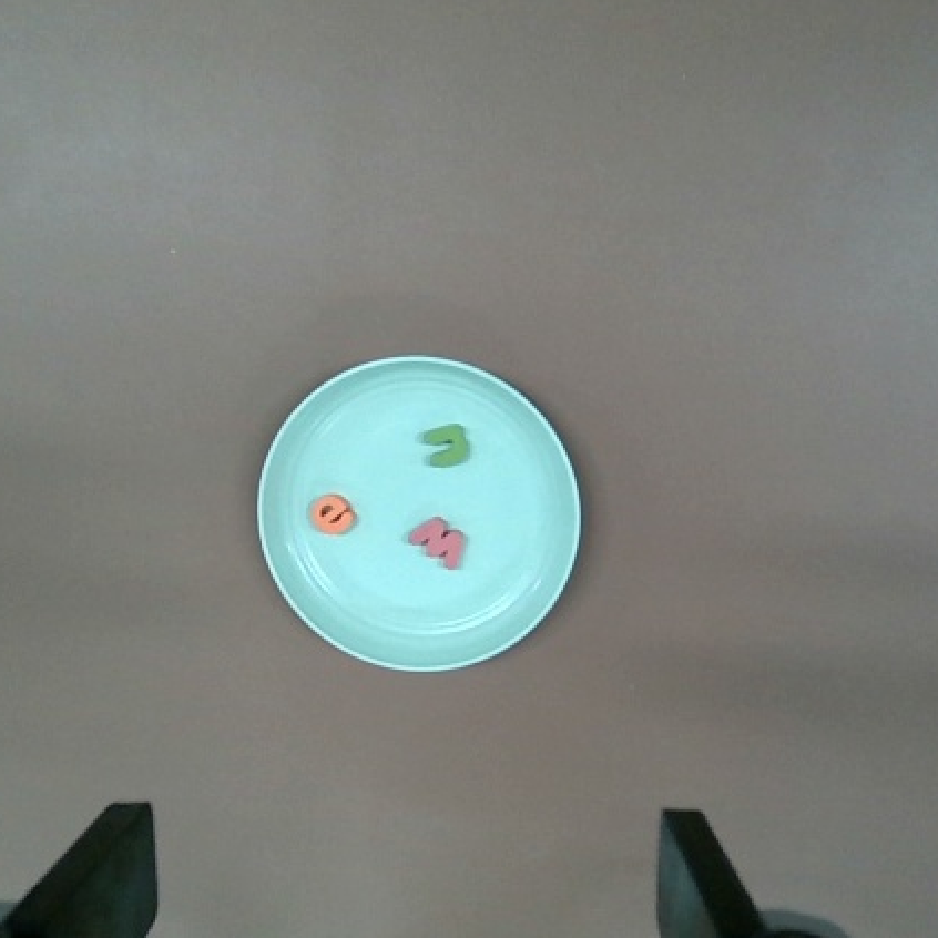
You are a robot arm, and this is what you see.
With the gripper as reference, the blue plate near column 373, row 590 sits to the left.
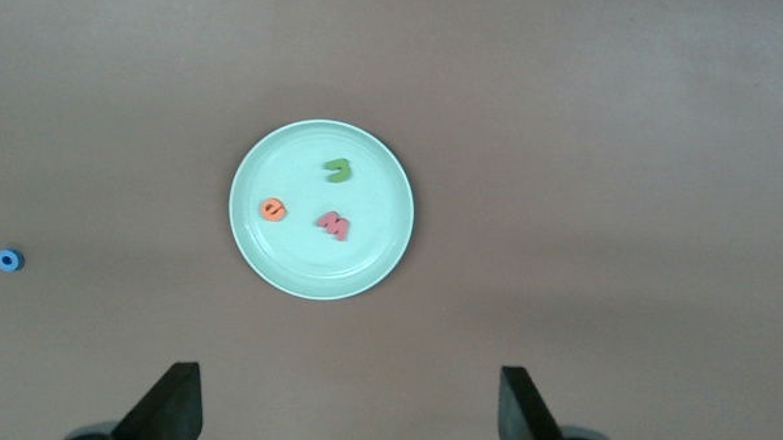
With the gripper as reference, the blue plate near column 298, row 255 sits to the left.
